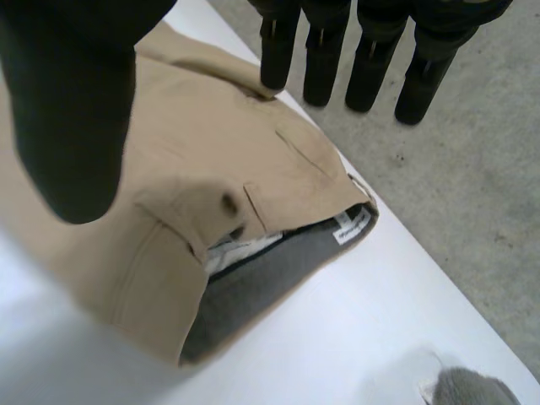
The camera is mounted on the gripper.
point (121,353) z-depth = 7 inches
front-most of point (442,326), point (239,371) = Point (239,371)
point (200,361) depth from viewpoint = 8 inches
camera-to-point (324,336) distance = 11 inches
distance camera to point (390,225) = 22 inches
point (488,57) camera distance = 20 inches
